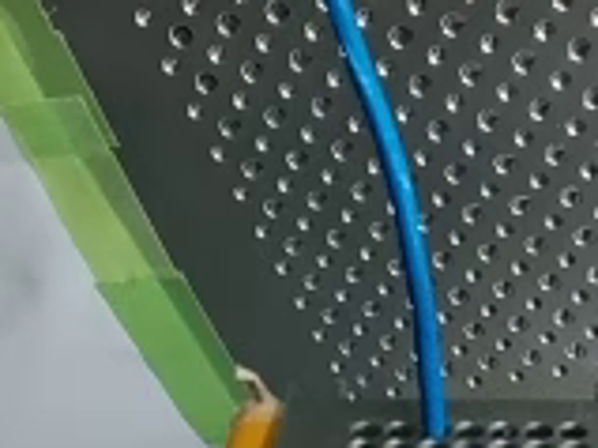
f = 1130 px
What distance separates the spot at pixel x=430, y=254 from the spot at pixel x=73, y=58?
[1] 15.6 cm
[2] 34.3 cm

[1] 15.6 cm

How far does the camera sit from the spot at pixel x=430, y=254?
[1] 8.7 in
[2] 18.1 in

[2] 18.1 in

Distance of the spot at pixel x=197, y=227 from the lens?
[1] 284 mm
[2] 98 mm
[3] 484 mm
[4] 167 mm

[3] 484 mm

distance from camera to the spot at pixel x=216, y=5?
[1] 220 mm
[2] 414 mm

[2] 414 mm

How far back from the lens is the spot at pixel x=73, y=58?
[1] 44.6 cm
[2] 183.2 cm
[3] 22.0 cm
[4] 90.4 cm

[1] 44.6 cm

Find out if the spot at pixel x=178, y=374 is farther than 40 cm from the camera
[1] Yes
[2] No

[1] Yes

